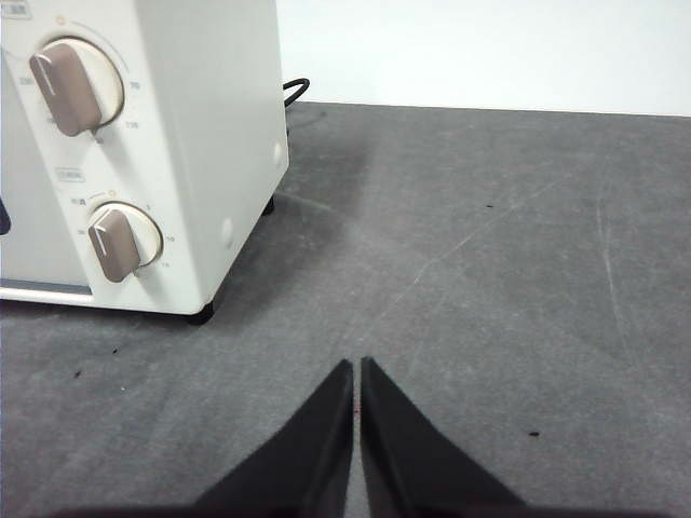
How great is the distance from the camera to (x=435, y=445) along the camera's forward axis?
3.16 inches

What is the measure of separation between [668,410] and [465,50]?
0.519 m

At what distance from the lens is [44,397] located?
0.259 meters

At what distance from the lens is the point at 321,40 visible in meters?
0.653

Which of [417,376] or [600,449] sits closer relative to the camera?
[600,449]

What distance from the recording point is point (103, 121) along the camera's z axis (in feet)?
0.691

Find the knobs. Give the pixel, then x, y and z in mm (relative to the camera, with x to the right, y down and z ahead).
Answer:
(67, 85), at (-112, -67, 191)

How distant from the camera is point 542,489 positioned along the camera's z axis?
0.220 m

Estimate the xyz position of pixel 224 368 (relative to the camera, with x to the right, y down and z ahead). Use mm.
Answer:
(-74, 63, 277)

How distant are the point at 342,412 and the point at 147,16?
0.583ft

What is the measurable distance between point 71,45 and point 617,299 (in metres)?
0.342

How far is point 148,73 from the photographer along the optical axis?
199 mm

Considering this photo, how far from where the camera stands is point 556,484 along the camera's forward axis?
8.74 inches

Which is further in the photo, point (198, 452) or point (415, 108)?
point (415, 108)

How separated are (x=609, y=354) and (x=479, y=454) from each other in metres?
0.113

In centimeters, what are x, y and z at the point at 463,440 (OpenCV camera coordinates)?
(5.4, 9.0, 24.0)

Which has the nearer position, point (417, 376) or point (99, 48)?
point (99, 48)

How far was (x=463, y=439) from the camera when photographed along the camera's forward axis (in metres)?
0.241
